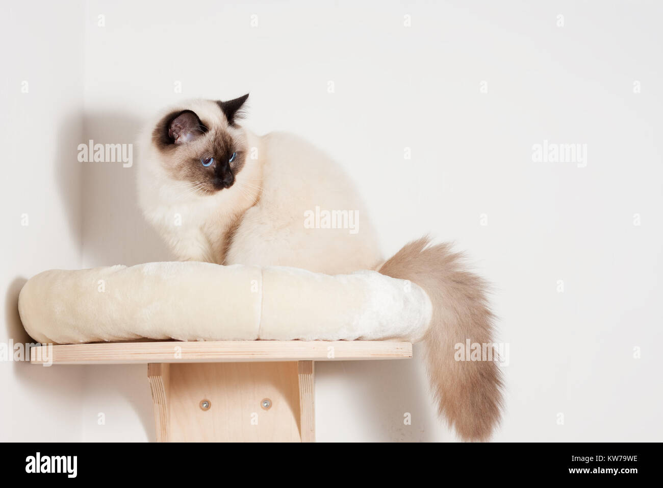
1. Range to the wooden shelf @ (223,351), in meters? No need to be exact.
About 0.91 meters.
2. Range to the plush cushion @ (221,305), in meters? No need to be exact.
About 0.91 meters.
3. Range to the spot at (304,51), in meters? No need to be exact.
About 1.30 meters.
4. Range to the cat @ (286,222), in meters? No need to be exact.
About 1.05 meters.
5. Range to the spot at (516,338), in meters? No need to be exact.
About 1.23 meters.
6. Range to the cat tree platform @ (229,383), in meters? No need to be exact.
About 1.17 meters.
